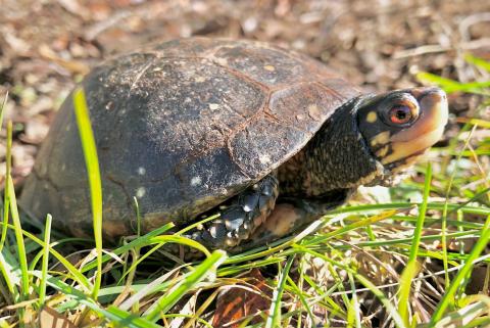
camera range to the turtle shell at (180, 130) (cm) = 23.1
